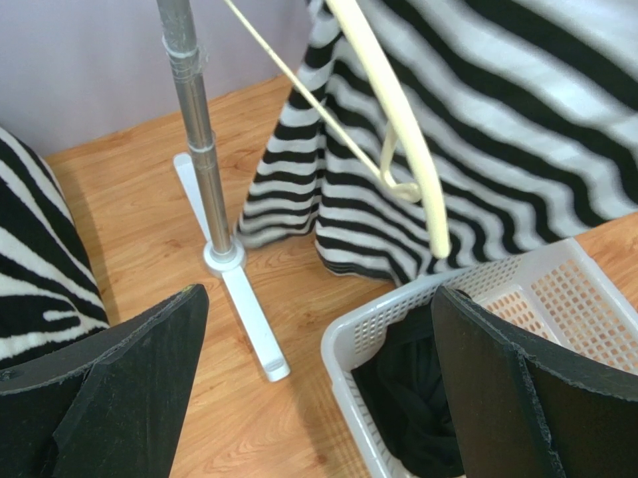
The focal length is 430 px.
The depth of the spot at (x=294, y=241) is 63.6 centimetres.
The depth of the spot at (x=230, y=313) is 58.5 centimetres.
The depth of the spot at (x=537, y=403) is 7.6 centimetres.
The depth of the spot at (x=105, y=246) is 62.2 centimetres.
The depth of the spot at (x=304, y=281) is 60.9 centimetres.
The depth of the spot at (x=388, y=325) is 52.3 centimetres.
